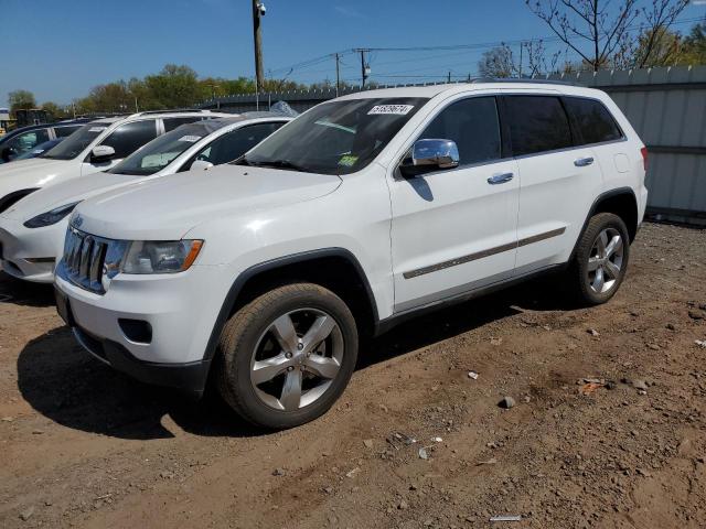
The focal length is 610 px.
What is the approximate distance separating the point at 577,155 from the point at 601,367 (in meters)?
1.66

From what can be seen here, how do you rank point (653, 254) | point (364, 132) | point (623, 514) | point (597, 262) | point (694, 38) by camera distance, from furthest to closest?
point (694, 38) → point (653, 254) → point (597, 262) → point (364, 132) → point (623, 514)

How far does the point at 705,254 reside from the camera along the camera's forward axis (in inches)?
283

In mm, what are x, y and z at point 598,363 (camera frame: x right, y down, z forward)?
(1684, 678, 4180)

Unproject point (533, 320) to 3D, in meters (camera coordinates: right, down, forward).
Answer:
(1.49, 0.46, 5.04)

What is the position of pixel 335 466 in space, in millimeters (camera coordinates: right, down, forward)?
(-86, 1016, 3057)

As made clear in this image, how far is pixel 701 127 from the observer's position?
28.2 feet

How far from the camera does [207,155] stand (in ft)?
20.3

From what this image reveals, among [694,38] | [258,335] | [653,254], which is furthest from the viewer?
[694,38]

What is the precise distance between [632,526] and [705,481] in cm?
55

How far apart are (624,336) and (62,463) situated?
153 inches

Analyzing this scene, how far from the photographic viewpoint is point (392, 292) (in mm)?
3619

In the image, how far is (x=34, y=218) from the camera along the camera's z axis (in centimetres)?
551

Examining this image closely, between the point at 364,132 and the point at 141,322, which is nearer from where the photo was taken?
the point at 141,322

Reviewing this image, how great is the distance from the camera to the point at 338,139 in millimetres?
4031

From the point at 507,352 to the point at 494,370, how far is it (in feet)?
1.16

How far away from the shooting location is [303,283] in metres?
3.31

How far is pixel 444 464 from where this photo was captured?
304cm

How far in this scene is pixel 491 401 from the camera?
3686 mm

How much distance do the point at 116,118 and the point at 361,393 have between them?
6.47m

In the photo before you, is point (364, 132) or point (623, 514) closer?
point (623, 514)

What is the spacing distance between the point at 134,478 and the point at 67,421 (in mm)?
845

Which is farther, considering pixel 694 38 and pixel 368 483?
pixel 694 38
